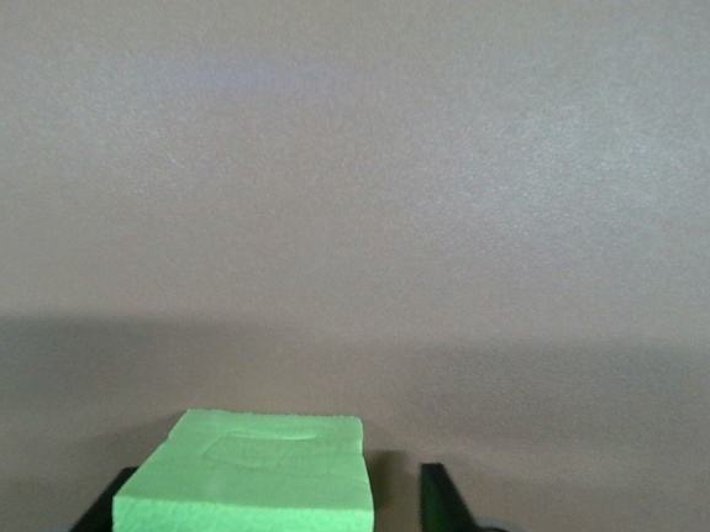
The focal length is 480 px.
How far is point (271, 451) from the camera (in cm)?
13.5
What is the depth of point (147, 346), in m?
0.165
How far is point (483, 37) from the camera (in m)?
0.153
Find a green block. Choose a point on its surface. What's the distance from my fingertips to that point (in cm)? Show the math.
Where the fingertips would meet: pixel (286, 472), depth ≈ 16.4 cm
Green block: pixel (253, 502), depth ≈ 10.6 cm
Forward = object depth − fingertip depth = 10.6 − 16.4 = -5.8 cm
Right of the fingertips ≈ -0.3 cm
Down from the fingertips ≈ -1.4 cm
Total distance = √(forward² + right² + down²) = √((-5.8)² + (-0.3)² + (-1.4)²) = 6.0 cm
